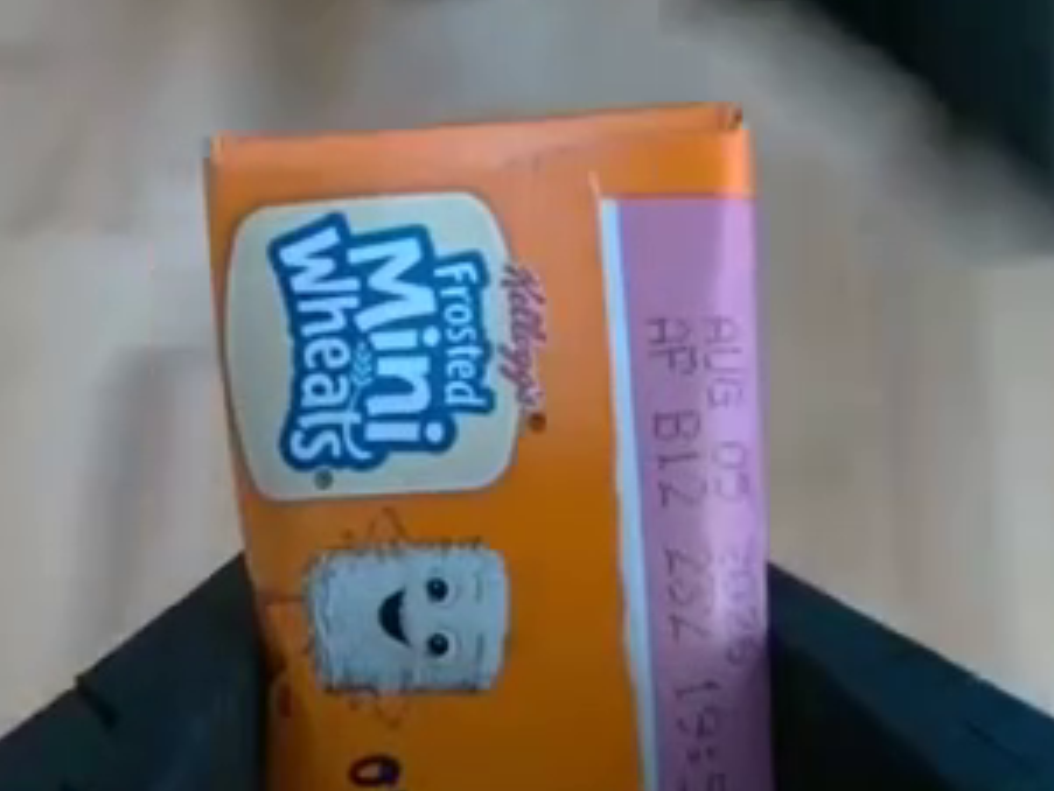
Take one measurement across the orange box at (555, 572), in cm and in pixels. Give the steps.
True span ≈ 3.5 cm
Edges: (260, 592), (763, 558)
Span in the image = √((763 - 260)² + (592 - 558)²) = 504 px
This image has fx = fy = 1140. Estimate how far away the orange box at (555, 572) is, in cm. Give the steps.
Depth = focal length × true span / span in the image = 1140 × 3.5 / 504 = 7.9 cm
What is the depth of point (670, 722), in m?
0.078
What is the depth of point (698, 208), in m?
0.076
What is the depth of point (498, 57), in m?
0.448
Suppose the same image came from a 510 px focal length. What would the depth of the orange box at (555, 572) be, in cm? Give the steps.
Depth = focal length × true span / span in the image = 510 × 3.5 / 504 = 3.5 cm
